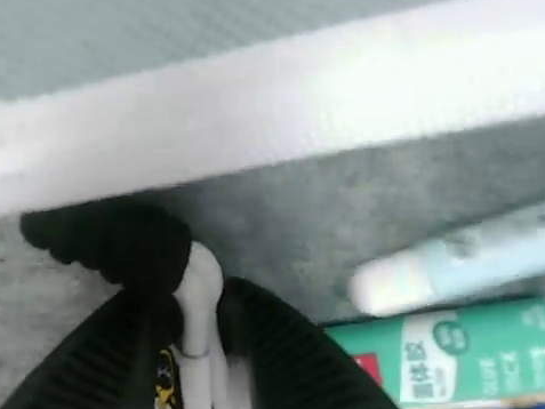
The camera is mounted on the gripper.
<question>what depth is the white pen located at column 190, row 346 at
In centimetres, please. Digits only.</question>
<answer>11.8</answer>
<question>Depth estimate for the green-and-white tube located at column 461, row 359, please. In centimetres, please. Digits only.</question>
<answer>12.0</answer>
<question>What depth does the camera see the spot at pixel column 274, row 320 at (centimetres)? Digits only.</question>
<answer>11.0</answer>
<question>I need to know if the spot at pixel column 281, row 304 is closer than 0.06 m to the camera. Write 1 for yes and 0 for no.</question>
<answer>0</answer>
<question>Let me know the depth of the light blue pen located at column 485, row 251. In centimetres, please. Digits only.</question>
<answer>10.1</answer>
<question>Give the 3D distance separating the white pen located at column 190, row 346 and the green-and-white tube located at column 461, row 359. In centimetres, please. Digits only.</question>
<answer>6.2</answer>
